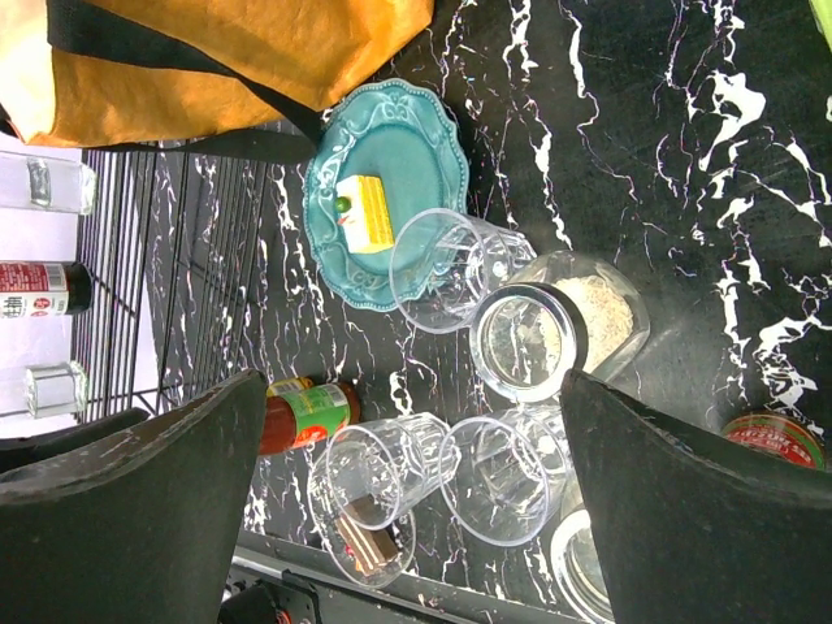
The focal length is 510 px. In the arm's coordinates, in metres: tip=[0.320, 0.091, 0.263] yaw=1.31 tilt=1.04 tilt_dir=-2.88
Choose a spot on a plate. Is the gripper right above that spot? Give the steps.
Plate: at (391, 130)
Where the gripper would land: (645, 340)
Offset right in the image: about -0.224 m
Offset up in the image: about 0.181 m
Image right, in the arm's axes = (cos(yaw), sin(yaw)) = (cos(1.31), sin(1.31)) = (0.258, 0.966)
Image up, in the arm's axes = (-sin(yaw), cos(yaw)) = (-0.966, 0.258)
Move = offset right * image right + offset up * image up = -0.224 * (0.258, 0.966) + 0.181 * (-0.966, 0.258) = (-0.233, -0.170) m
New position = tip + move = (0.320, 0.091) + (-0.233, -0.170) = (0.087, -0.079) m
Length of the move = sqrt((-0.233)^2 + (-0.170)^2) = 0.288 m
Lined up (within 0.02 m)? 0.288 >= 0.02, so no
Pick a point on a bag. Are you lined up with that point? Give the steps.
Bag: at (96, 72)
Where the gripper would land: (645, 340)
Offset right in the image: about -0.299 m
Offset up in the image: about 0.186 m
Image right, in the arm's axes = (cos(yaw), sin(yaw)) = (cos(1.31), sin(1.31)) = (0.258, 0.966)
Image up, in the arm's axes = (-sin(yaw), cos(yaw)) = (-0.966, 0.258)
Move = offset right * image right + offset up * image up = -0.299 * (0.258, 0.966) + 0.186 * (-0.966, 0.258) = (-0.257, -0.241) m
New position = tip + move = (0.320, 0.091) + (-0.257, -0.241) = (0.063, -0.150) m
Length of the move = sqrt((-0.257)^2 + (-0.241)^2) = 0.352 m
Lined up (within 0.02 m)? 0.352 >= 0.02, so no
